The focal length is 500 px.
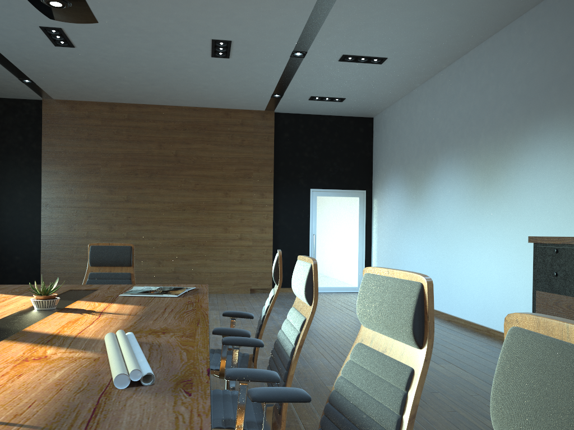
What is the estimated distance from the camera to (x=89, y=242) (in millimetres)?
9545

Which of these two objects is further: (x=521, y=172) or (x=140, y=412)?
(x=521, y=172)

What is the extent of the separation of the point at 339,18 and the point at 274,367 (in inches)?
183

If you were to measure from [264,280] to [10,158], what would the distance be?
5.38 metres

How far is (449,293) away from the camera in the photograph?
714cm

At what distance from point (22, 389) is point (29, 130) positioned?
9.45 metres

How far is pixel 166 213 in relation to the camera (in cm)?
977

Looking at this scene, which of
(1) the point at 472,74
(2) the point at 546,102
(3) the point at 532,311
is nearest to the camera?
(3) the point at 532,311

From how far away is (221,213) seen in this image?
9942 mm

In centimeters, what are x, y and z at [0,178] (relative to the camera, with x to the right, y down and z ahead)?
(-541, -112, 937)

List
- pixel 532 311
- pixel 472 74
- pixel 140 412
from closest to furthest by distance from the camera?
pixel 140 412
pixel 532 311
pixel 472 74

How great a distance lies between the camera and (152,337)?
2.02 meters

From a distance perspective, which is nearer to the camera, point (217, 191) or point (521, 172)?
point (521, 172)

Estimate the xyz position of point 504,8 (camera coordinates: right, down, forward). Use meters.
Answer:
(2.37, -2.50, 5.41)

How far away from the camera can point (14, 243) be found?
30.9 ft

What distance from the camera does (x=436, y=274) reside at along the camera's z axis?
297 inches

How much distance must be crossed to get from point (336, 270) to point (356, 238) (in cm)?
79

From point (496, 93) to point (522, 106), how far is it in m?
0.58

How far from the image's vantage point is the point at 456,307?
6.96 metres

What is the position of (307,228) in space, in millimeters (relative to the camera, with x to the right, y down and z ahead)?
(425, -203, 10325)

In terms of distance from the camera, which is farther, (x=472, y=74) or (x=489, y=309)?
(x=472, y=74)

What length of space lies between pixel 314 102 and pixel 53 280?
5996mm

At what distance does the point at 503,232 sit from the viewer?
5.88m
